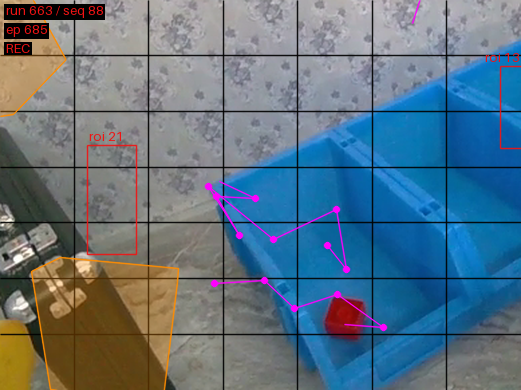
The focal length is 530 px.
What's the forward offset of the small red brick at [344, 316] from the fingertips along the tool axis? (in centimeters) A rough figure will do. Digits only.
31
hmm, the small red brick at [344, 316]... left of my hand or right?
right
